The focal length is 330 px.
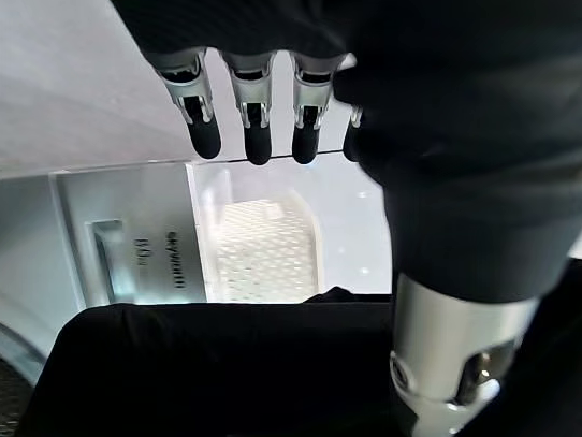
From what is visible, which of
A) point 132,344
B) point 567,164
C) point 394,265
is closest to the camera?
point 567,164

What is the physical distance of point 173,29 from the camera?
8.2 cm

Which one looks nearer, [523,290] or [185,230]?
[523,290]

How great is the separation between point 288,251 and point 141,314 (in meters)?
0.299

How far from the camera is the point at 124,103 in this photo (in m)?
0.799

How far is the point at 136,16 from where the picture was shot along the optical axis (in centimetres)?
8.2

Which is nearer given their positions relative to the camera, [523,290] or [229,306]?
[523,290]

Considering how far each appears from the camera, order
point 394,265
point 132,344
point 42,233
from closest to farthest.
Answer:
1. point 394,265
2. point 132,344
3. point 42,233

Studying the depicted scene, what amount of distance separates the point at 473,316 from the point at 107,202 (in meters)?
0.362

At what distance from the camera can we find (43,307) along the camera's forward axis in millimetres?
360

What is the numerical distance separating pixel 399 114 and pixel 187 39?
57 mm

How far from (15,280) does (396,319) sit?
413mm

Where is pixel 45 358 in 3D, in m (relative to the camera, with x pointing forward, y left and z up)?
(0.373, 0.268, -0.153)

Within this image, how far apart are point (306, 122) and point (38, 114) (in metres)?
0.868

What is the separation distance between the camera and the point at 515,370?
0.100 m

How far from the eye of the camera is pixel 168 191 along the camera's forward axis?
355 millimetres

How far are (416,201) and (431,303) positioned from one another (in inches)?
0.85

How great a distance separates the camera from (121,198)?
34.9cm

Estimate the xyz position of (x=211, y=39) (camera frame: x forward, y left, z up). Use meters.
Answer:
(0.083, 0.019, 0.043)

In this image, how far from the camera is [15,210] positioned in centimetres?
34.0

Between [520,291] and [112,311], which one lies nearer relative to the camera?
[520,291]

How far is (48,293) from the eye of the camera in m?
0.358

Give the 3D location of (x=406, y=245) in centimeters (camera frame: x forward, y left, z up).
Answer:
(6.6, -2.3, -0.5)
